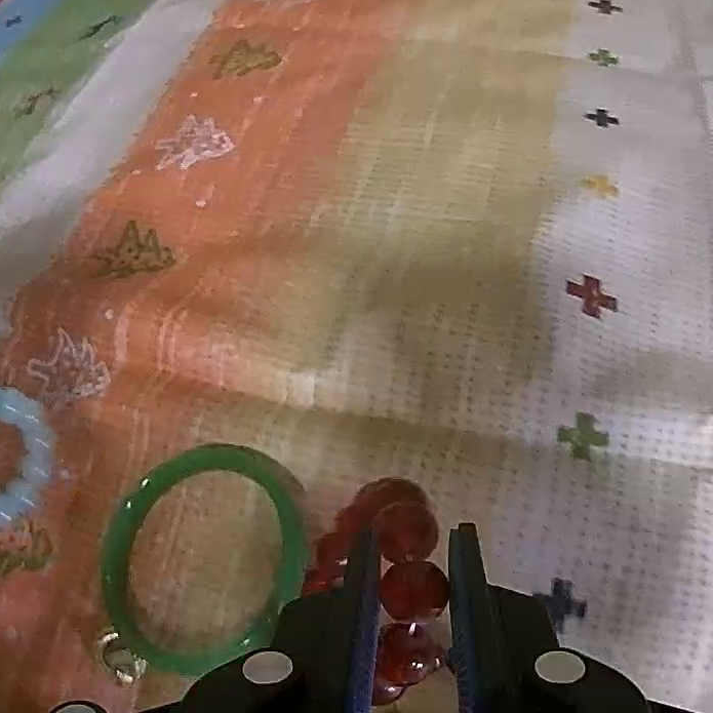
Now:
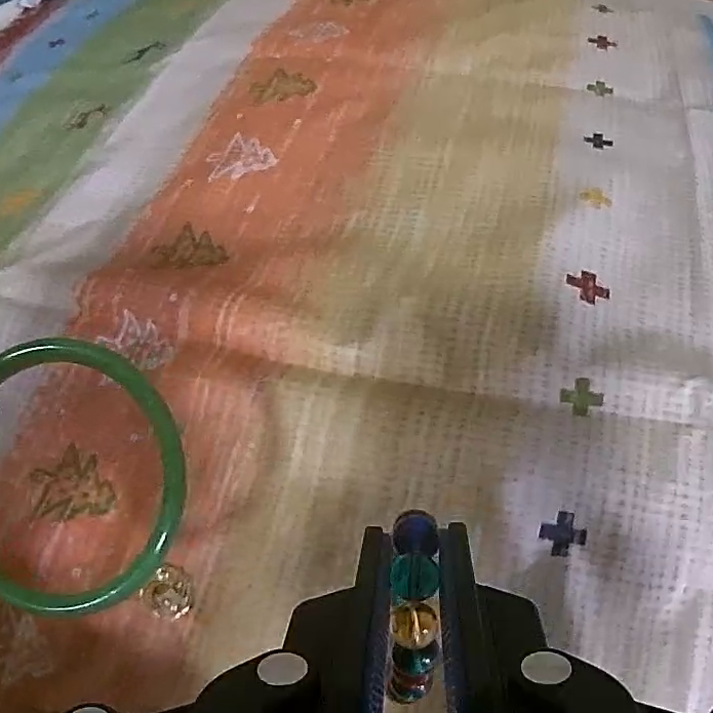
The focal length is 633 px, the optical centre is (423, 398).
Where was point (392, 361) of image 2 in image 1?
[358, 390]
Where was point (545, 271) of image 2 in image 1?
[541, 275]
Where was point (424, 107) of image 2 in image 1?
[402, 79]
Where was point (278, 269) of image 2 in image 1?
[230, 274]
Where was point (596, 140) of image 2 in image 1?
[600, 117]
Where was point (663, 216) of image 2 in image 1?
[678, 208]
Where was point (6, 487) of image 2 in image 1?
out of view
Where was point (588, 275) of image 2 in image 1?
[591, 281]
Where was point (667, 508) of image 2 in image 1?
[682, 572]
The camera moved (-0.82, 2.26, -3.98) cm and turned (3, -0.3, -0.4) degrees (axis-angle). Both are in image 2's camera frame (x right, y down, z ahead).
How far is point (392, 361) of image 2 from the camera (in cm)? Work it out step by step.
Match in image 1: (358, 390)
Lens distortion: small
With the camera's turn undone = (358, 390) rotated by (-3, 0.3, 0.4) degrees = (361, 423)
Parallax in y = 423 - 361 = 62 px
Pixels from centre = 423 - 398 = 25 px
Depth = (focal length * move down - pixels from centre * move ahead) / parallax = (633 * 2.26 - 25 * (-3.98)) / 62 = (1430.58 - (-99.5)) / 62 = 1530.08 / 62 = 24.7 cm
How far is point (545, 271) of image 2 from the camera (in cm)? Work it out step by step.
Match in image 1: (541, 275)
Lens distortion: small
With the camera's turn undone = (541, 275) rotated by (-3, 0.3, 0.4) degrees = (544, 310)
Parallax in y = 310 - 271 = 39 px
Pixels from centre = 310 - 398 = -88 px
Depth = (focal length * move down - pixels from centre * move ahead) / parallax = (633 * 2.26 - (-88) * (-3.98)) / 39 = (1430.58 - 350.24) / 39 = 1080.34 / 39 = 27.7 cm
